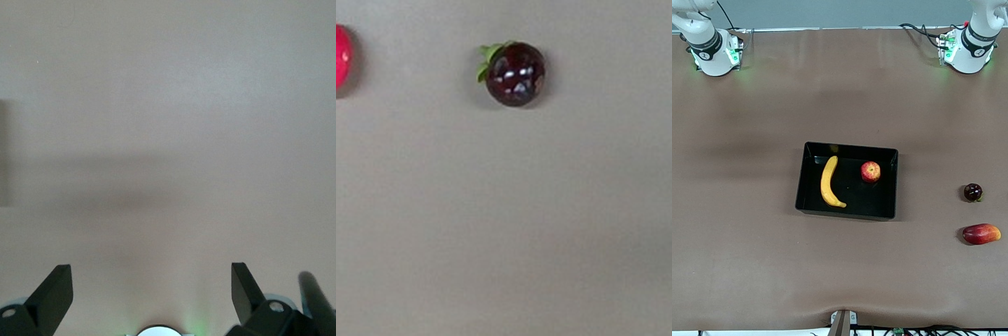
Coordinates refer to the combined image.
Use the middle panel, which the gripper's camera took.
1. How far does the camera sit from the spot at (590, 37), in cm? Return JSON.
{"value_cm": 62.6}
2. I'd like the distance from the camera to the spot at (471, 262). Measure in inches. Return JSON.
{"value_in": 26.1}
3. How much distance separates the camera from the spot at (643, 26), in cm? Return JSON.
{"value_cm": 62.5}
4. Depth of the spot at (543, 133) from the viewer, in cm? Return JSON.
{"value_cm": 64.1}
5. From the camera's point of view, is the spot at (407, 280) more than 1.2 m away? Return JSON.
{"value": false}
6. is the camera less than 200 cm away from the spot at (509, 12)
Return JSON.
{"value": true}
